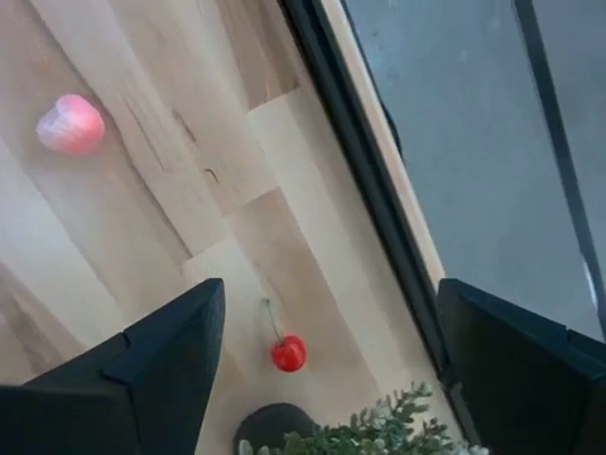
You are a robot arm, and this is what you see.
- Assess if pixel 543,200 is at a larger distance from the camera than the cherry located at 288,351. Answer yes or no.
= yes
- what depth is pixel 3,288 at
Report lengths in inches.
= 9.6
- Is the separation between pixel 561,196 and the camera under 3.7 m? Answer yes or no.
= yes
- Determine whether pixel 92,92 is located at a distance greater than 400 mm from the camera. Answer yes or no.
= no
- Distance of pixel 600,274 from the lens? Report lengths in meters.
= 1.787
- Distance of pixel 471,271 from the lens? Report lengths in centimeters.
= 151.1
